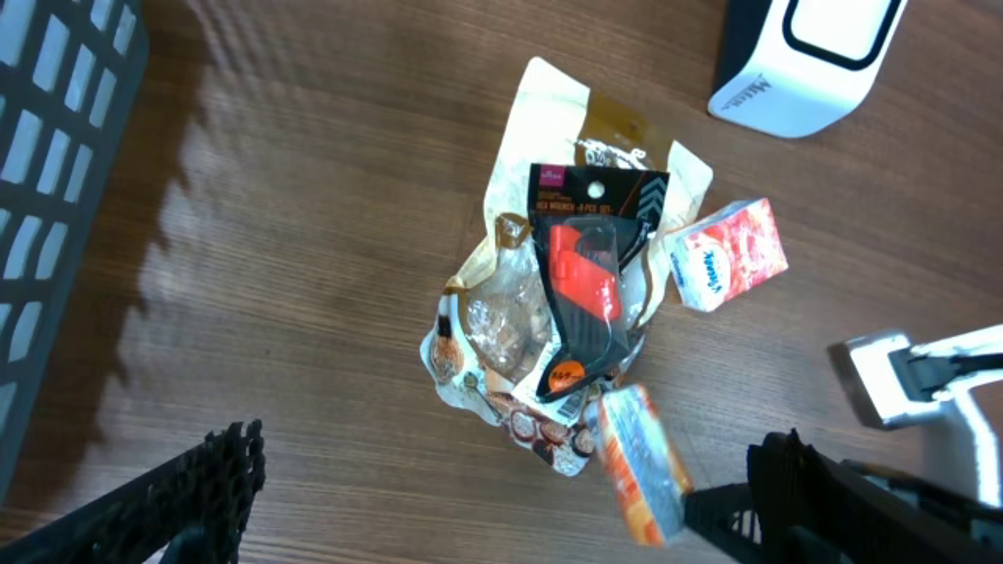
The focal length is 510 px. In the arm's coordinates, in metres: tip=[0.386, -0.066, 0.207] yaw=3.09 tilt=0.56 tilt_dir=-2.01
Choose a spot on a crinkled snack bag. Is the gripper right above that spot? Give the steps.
Crinkled snack bag: pixel (489, 350)
Going straight down, the gripper lands at: (416, 360)
Error right in the image ≈ 0.040 m
Error up in the image ≈ 0.008 m
Image right, in the arm's axes = (cos(yaw), sin(yaw)) = (cos(3.09), sin(3.09)) = (-0.999, 0.052)
Image up, in the arm's axes = (-sin(yaw), cos(yaw)) = (-0.052, -0.999)
Move = error right × image right + error up × image up = 0.040 × (-0.999, 0.052) + 0.008 × (-0.052, -0.999) = (-0.040, -0.006) m
Target = tip + move = (0.386, -0.066) + (-0.040, -0.006) = (0.346, -0.072) m
Length of the move = √((-0.040)² + (-0.006)²) = 0.040 m
Lined up (within 0.02 m)? 0.040 ≥ 0.02, so no
